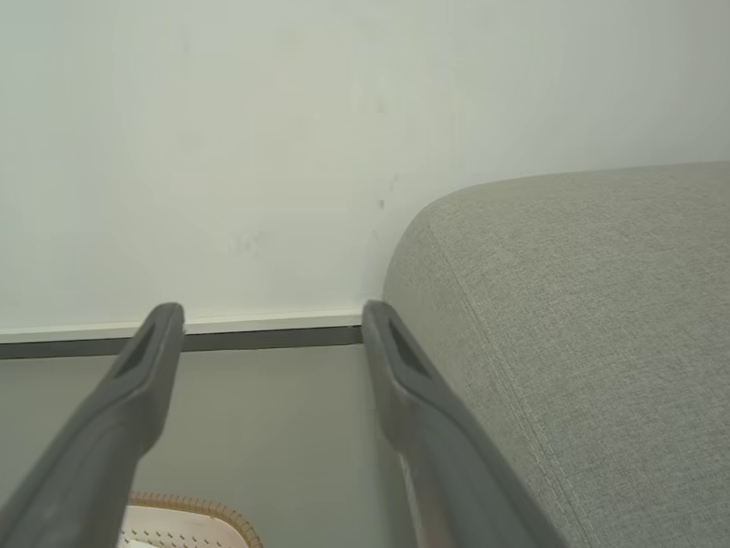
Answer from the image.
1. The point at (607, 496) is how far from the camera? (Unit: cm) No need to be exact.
That's 21 cm.
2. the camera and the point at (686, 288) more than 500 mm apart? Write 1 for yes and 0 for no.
0
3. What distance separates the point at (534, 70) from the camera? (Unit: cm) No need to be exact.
Approximately 56 cm.
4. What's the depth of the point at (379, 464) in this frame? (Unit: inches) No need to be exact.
Somewhere near 23 in.
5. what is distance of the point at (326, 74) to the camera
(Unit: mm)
Looks like 541 mm.
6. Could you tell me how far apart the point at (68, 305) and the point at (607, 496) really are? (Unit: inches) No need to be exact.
That's roughly 30 in.
